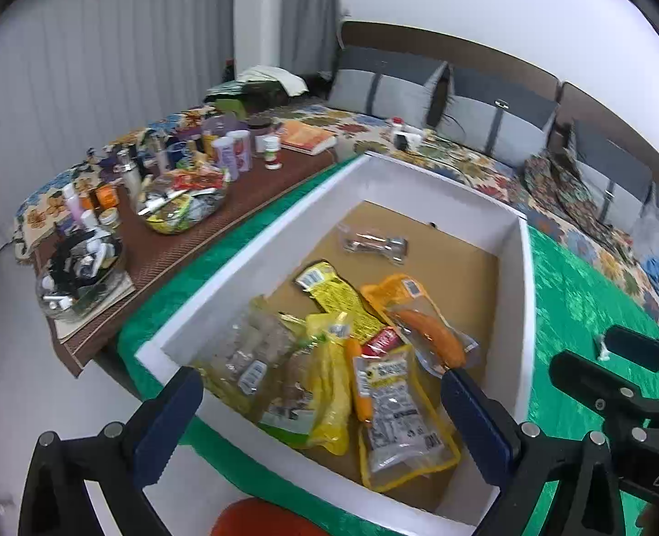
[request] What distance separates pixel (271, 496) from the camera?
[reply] ~7.3 in
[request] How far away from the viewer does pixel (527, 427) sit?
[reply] ~2.4 in
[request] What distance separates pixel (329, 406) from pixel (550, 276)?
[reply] ~20.0 in
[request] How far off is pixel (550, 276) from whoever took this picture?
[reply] ~17.3 in
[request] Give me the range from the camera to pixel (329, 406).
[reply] ~9.5 in
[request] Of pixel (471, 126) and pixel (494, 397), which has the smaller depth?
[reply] pixel (494, 397)
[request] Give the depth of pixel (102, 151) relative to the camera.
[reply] ~28.6 in
